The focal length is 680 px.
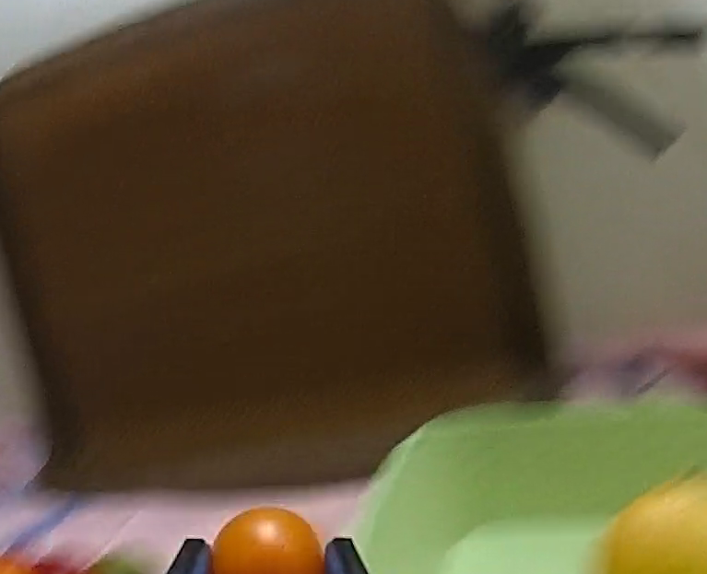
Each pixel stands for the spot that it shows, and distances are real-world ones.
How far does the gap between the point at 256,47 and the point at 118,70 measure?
10.1 cm

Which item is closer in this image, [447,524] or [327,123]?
[447,524]

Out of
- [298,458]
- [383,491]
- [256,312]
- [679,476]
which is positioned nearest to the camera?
[383,491]

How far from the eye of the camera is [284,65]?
447mm

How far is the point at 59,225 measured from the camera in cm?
47.6

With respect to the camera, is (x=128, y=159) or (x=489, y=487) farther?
(x=128, y=159)

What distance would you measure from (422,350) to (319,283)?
0.08m

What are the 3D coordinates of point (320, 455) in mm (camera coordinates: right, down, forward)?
(-20, 106, 426)

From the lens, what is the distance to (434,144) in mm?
447

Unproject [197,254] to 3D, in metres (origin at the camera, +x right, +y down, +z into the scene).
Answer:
(-0.107, -0.024, 0.468)

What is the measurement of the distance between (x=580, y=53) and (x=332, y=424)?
1.031 ft

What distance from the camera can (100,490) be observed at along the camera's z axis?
0.43 meters

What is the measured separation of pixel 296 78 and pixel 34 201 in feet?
0.70

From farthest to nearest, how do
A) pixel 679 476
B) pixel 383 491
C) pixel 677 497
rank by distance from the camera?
pixel 679 476, pixel 383 491, pixel 677 497

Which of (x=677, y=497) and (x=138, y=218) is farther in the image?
(x=138, y=218)

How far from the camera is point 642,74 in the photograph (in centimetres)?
45.4

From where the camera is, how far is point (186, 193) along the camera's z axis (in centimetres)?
46.3

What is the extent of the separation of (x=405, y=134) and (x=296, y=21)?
10.6 cm

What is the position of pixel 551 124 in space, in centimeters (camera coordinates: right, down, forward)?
(14.0, -11.6, 46.0)

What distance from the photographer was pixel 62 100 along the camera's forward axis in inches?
18.15

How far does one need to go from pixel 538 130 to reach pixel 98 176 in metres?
0.31

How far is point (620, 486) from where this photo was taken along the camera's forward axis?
303 millimetres

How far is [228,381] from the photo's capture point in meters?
0.47
